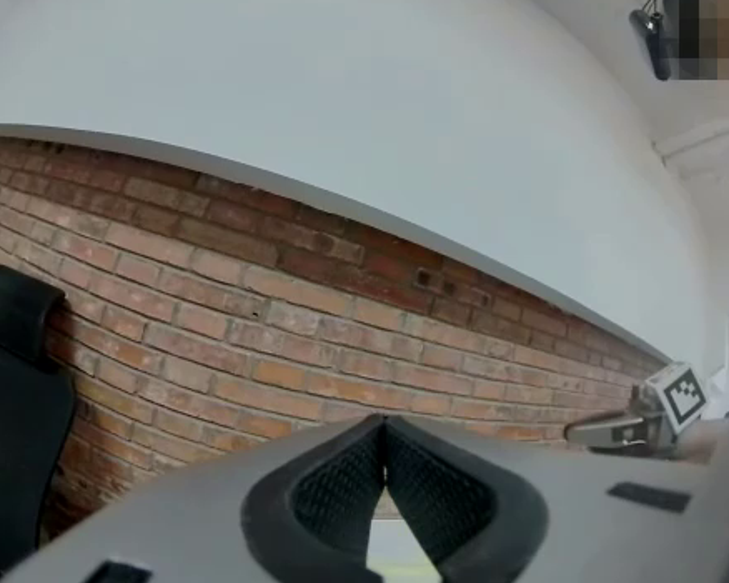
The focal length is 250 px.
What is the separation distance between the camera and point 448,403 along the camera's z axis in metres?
0.589

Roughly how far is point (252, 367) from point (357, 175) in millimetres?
433

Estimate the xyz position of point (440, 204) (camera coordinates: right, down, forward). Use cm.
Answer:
(14.6, -17.0, 45.9)

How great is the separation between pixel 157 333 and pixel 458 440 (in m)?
0.605

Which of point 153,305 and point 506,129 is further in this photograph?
point 506,129

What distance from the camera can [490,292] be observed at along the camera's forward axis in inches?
25.35

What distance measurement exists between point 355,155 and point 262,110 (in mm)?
196

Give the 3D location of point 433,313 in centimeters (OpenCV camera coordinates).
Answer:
(16.9, 5.5, 59.9)

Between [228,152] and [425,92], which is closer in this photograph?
[228,152]

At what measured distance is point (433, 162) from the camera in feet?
1.520

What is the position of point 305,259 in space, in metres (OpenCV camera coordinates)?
(-0.129, -0.071, 0.537)

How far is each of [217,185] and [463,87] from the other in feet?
2.110

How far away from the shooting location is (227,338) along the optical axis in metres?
0.486

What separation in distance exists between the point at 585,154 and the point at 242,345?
1.186 m

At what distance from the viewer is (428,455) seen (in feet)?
0.248

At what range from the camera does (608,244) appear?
2.029ft

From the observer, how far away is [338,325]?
0.543 meters

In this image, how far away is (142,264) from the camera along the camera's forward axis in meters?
0.451

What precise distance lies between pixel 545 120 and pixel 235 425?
1.177 metres

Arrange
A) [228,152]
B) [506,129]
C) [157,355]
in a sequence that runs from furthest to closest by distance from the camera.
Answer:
[506,129]
[157,355]
[228,152]

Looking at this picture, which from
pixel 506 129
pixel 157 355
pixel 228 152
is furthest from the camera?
pixel 506 129

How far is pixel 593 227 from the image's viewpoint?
1.963ft
